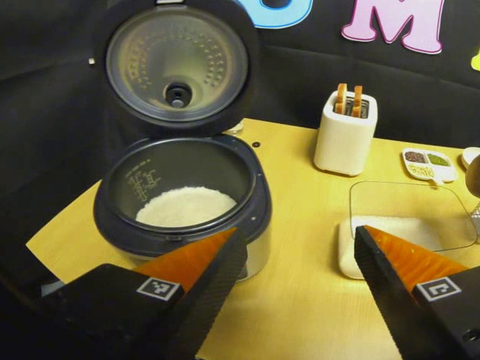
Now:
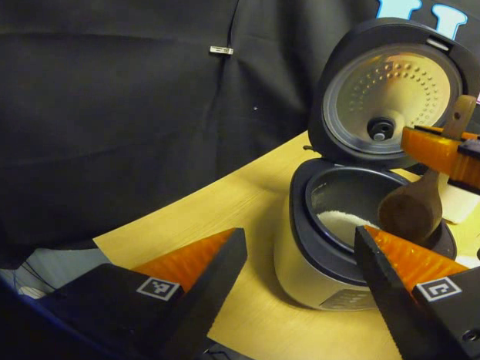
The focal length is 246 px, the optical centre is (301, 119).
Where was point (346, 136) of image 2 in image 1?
[154, 111]
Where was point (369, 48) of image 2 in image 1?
[118, 27]
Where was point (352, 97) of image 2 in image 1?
[136, 74]
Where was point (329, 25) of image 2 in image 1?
hidden
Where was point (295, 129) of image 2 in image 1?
hidden
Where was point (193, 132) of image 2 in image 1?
[101, 143]
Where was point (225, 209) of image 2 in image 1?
hidden
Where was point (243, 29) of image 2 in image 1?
hidden
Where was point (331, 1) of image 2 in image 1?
out of view
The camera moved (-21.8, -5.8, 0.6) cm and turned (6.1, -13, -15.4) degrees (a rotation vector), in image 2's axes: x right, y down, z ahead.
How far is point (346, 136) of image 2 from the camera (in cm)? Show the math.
Same point in image 1: (154, 111)
Lens distortion: too large to triangulate
Estimated depth ≈ 38.2 cm
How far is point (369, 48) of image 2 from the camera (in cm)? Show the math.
Same point in image 1: (118, 27)
Lens distortion: too large to triangulate
Estimated depth ≈ 27.9 cm
